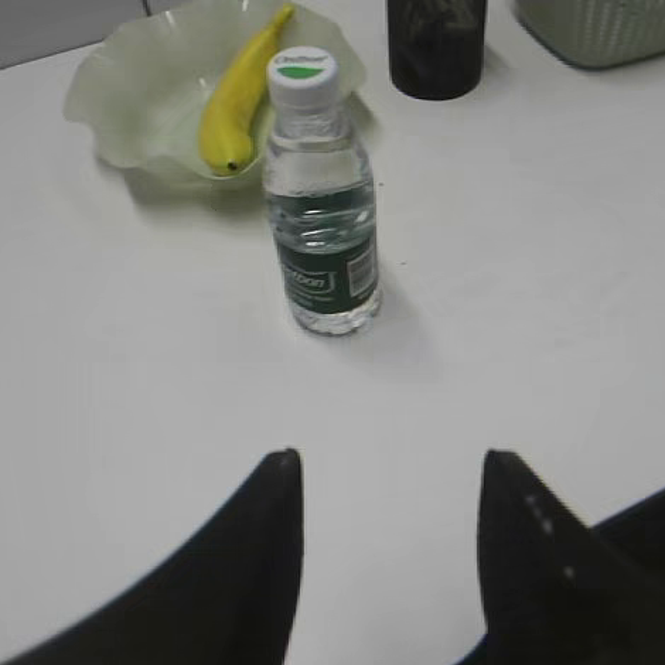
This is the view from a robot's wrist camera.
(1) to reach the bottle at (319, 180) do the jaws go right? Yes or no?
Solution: No.
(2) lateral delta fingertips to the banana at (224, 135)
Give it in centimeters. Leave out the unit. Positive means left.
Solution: +10.3
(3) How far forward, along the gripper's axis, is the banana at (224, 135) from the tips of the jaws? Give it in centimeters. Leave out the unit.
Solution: 36.7
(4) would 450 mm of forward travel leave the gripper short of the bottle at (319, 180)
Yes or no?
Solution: No.
